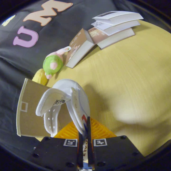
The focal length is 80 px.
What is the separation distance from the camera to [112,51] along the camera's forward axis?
229 mm

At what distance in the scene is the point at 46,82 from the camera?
533 millimetres

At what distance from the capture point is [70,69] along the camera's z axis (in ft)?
1.207

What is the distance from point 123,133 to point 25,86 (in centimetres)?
36.5

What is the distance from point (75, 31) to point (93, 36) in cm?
45.2

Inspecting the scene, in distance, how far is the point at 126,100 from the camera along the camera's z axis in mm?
150

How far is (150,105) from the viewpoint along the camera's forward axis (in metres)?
0.109

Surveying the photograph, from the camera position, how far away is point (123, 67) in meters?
0.183

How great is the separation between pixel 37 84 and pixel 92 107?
9.99 inches

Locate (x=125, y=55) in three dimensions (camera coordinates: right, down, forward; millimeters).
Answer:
(116, -101, 189)

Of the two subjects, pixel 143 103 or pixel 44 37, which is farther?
pixel 44 37

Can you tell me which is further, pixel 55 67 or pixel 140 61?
pixel 55 67

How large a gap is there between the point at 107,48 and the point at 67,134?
0.305 meters

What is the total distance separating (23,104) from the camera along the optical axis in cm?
20.5

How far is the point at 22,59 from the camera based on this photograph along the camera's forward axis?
670mm

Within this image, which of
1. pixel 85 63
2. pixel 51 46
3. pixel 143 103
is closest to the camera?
pixel 143 103

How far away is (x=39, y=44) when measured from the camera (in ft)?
1.954

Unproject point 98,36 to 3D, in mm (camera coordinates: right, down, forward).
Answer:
(51, -227, 253)

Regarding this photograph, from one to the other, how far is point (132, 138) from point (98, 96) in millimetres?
148

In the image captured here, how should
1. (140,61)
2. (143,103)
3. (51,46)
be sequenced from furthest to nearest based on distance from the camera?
(51,46) > (140,61) > (143,103)

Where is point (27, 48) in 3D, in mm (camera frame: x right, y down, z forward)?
(-645, -481, 590)

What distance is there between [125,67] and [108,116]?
148 millimetres
